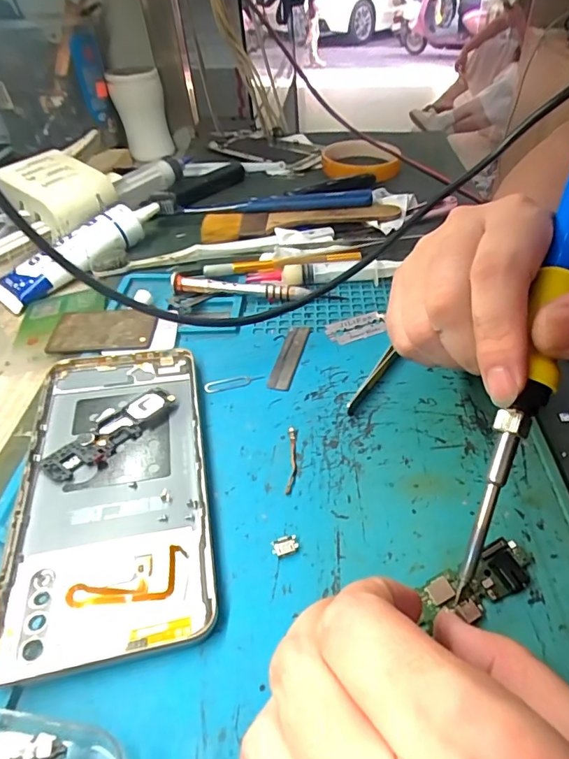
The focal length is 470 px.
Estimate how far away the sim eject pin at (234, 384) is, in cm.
26.2
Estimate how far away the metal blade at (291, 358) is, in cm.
27.7
